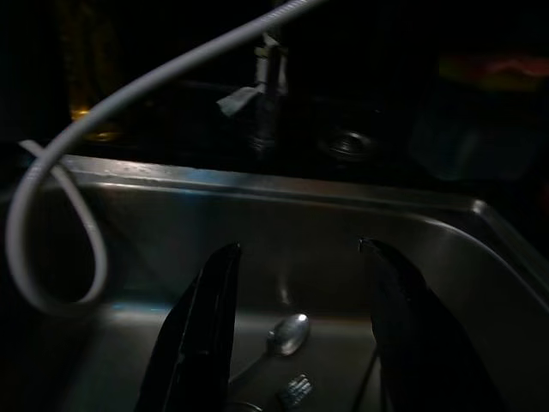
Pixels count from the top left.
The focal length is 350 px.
### Need to know the nearer one: the surface at x=404, y=333 or the surface at x=496, y=155.
the surface at x=404, y=333

### Checking: how far is the surface at x=404, y=333 from the surface at x=371, y=379, in inches?
15.2 inches

### How far is it from the surface at x=496, y=155 over to the surface at x=338, y=341, in inches?
11.5 inches

### Please compute the straight-line distance between the surface at x=320, y=342 and the surface at x=330, y=208. (in inches)
7.2 inches

### Between the surface at x=330, y=208 and the surface at x=338, y=341, what's closest to the camera?
the surface at x=330, y=208

### Tell me if the surface at x=475, y=60 is farther away than the surface at x=320, y=342. Reply YES or NO.
NO

### What distance separates the surface at x=371, y=379 from the camera, in inches?
16.0 inches

